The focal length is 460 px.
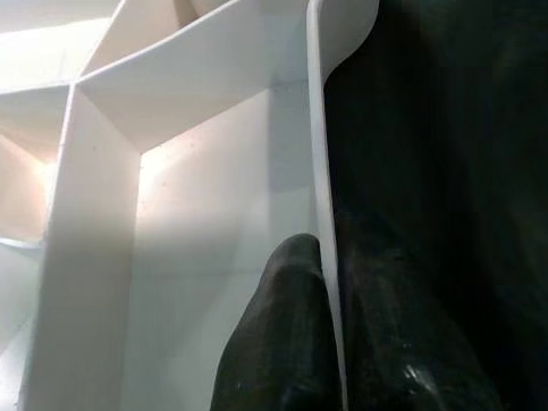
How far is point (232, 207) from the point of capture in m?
0.13

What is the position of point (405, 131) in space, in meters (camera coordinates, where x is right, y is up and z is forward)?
(0.035, 0.020, 0.122)

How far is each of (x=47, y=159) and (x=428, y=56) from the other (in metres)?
0.12

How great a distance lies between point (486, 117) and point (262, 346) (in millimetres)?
92

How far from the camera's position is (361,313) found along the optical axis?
0.07 m

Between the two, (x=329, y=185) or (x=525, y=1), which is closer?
(x=329, y=185)

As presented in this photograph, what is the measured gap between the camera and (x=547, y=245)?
105mm

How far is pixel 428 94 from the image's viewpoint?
0.12 m

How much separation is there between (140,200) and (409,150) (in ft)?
0.26

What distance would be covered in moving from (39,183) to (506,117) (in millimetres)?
139

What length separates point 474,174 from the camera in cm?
11.4

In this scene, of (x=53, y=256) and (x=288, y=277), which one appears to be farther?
(x=53, y=256)

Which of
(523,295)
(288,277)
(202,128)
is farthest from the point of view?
(202,128)

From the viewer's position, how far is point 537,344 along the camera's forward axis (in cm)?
9.8

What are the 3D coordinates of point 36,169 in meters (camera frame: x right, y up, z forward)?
(-0.076, 0.011, 0.149)

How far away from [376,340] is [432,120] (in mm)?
78

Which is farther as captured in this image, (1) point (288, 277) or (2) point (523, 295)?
(2) point (523, 295)

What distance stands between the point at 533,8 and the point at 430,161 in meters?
0.06

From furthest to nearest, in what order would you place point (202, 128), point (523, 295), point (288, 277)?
1. point (202, 128)
2. point (523, 295)
3. point (288, 277)

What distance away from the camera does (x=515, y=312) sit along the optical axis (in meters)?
0.10

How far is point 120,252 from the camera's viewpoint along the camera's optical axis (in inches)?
5.15

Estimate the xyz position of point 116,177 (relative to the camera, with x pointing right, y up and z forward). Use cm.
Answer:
(-4.6, 0.8, 13.6)

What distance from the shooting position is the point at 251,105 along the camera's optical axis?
0.14m
